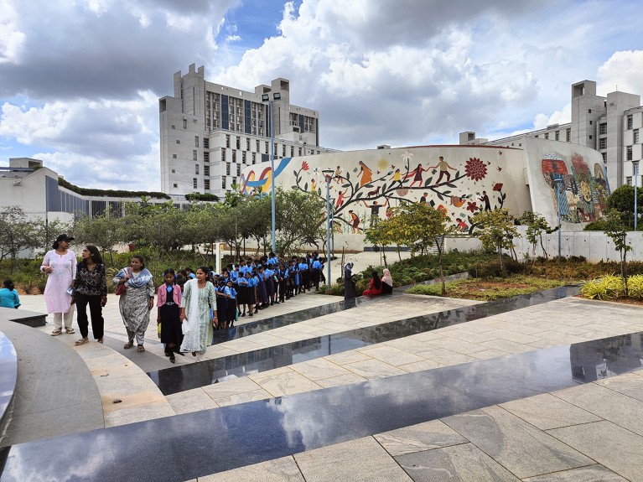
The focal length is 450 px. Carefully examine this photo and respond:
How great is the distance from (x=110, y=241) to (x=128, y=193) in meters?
35.3

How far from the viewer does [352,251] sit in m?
32.3

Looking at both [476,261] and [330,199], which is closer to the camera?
[476,261]

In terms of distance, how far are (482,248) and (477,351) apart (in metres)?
17.9

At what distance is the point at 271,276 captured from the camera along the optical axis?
12.7m

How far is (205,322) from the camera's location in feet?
21.9

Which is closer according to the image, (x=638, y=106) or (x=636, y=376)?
(x=636, y=376)

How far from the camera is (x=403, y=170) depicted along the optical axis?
30141 millimetres

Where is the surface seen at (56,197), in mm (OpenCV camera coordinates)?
(-19489, -3207, 32938)

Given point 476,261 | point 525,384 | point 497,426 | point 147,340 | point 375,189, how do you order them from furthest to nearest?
point 375,189 → point 476,261 → point 147,340 → point 525,384 → point 497,426

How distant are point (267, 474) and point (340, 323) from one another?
6.44 m

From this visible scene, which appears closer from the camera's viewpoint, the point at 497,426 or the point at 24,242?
the point at 497,426

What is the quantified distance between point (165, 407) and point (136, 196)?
5693 centimetres

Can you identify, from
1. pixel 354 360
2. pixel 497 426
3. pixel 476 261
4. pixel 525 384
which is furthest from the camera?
pixel 476 261

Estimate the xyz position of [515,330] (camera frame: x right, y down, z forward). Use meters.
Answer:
(3.67, 1.69, 8.44)

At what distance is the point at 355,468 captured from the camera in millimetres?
3479

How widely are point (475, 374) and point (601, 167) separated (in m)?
35.5

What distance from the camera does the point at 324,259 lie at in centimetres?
2231

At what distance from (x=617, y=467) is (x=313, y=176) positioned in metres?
30.7

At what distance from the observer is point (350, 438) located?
3998mm

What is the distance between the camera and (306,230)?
77.0 feet

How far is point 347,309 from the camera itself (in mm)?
11508

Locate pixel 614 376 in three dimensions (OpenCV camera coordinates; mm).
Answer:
(3715, 1719, 5668)
